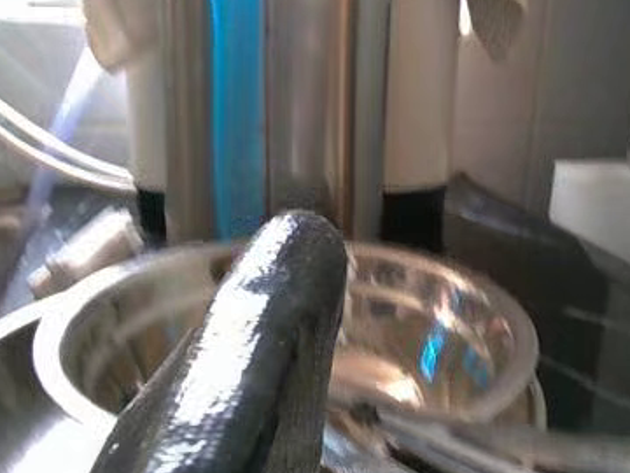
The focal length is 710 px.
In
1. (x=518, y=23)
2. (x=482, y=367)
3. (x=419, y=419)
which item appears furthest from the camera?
(x=518, y=23)

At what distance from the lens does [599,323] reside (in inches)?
13.36

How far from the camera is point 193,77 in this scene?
329 millimetres

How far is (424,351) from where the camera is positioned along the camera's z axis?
23.3 centimetres

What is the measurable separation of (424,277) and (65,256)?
19.0 centimetres

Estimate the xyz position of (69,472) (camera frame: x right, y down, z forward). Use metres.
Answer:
(-0.074, 0.072, 0.225)

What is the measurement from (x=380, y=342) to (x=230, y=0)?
0.168 m

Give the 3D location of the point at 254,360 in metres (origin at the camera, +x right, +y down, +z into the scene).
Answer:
(-0.005, 0.011, 0.064)

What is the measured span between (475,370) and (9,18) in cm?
45.9

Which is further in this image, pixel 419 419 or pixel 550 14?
pixel 550 14

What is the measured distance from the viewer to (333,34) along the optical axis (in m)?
0.318

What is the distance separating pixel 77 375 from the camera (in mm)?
212

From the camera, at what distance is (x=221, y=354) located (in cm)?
6.5

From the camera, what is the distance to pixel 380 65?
331mm

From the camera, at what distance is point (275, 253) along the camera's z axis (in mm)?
82

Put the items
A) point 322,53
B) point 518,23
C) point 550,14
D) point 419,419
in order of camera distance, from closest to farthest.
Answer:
point 419,419 → point 322,53 → point 518,23 → point 550,14

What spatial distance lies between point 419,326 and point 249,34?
0.158 m

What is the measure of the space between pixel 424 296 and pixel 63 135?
0.346 metres

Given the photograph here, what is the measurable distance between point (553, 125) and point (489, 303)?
0.484m

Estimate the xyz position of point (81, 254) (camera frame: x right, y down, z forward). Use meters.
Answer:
(-0.113, 0.009, 0.359)

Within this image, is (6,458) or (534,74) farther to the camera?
(534,74)

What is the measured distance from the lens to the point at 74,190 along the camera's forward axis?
51.4 centimetres
